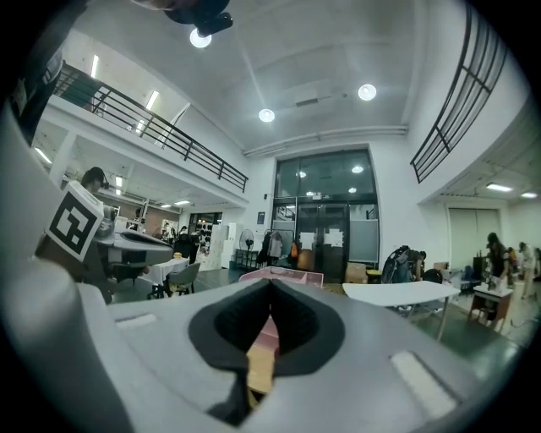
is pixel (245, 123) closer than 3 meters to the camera No.
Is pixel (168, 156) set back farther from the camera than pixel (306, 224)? No.
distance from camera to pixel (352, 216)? 3.51 meters.
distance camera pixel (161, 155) 2.19 meters.
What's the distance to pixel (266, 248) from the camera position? 3.85 meters.
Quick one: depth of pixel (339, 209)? 3.68 meters.
